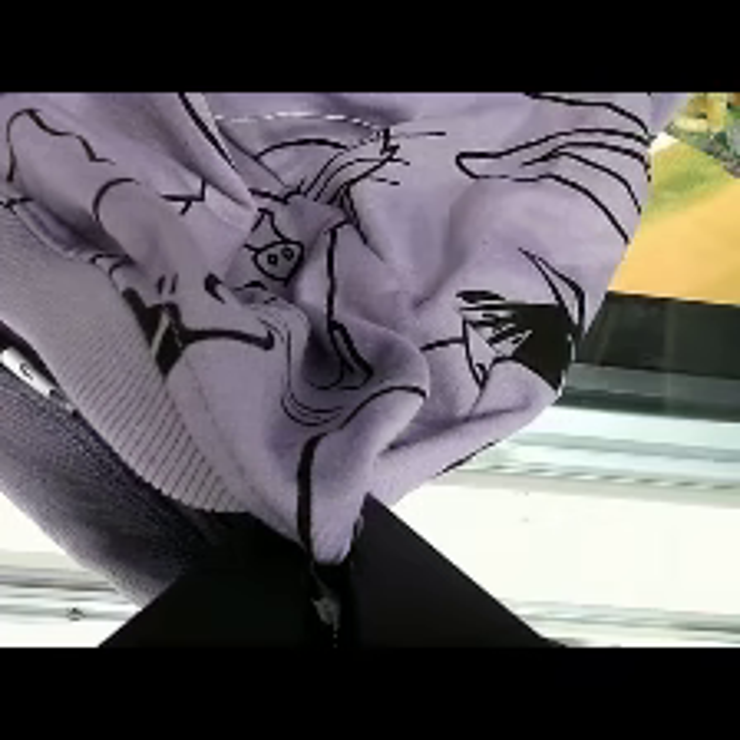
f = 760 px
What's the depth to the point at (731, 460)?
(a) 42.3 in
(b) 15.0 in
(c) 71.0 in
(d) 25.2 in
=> (b) 15.0 in
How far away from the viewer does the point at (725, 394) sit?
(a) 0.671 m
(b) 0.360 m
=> (b) 0.360 m
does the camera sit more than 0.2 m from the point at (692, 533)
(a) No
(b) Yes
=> (b) Yes
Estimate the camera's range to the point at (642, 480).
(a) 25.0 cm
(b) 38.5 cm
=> (b) 38.5 cm
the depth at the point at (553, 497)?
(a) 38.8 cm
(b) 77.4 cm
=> (a) 38.8 cm
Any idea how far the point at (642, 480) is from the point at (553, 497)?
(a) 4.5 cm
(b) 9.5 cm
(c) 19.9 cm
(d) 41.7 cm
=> (a) 4.5 cm
